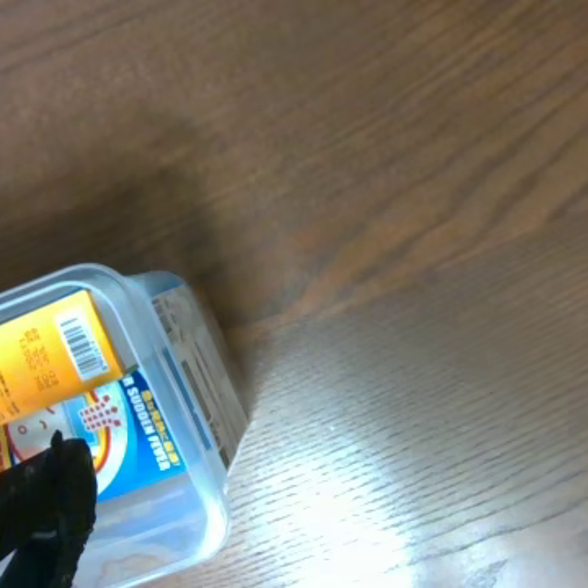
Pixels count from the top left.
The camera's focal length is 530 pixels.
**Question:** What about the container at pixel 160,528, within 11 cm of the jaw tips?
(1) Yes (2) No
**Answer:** 2

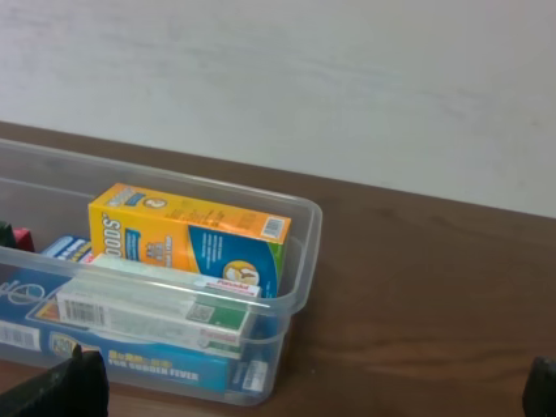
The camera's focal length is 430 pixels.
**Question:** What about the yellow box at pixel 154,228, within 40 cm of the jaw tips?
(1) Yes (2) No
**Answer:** 1

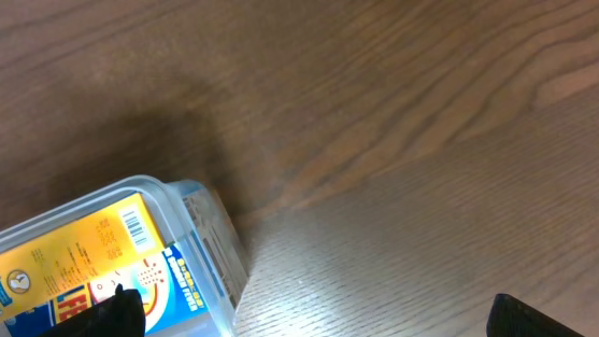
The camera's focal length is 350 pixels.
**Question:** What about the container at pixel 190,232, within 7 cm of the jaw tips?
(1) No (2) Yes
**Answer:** 1

